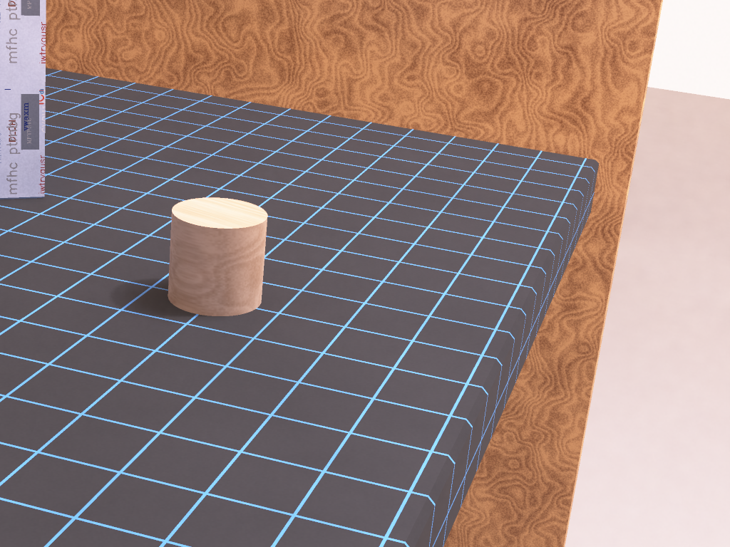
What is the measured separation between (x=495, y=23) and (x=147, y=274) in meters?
0.40

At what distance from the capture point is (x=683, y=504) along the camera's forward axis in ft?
5.99

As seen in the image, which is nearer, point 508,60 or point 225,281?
point 225,281

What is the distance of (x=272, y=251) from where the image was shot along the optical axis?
1.525 ft

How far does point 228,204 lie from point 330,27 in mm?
400

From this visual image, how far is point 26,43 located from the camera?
1.544 feet

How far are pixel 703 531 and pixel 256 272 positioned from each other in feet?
4.89

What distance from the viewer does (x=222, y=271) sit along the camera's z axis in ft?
1.31

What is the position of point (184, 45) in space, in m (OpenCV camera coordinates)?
(-0.118, -0.149, 0.825)

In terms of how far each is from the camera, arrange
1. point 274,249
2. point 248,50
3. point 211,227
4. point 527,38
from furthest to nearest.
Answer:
point 248,50
point 527,38
point 274,249
point 211,227

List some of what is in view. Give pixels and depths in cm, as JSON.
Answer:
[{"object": "cylinder", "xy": [217, 256], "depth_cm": 39.6}]

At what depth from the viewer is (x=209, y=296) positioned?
401 millimetres

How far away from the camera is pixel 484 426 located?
1.249 feet

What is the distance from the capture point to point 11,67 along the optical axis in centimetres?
47.2

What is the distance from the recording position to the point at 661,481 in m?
1.88

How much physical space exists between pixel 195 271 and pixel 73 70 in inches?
19.54

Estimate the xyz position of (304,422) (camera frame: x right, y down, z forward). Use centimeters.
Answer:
(-1.6, 4.1, 34.2)

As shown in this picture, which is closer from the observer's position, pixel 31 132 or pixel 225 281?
pixel 225 281
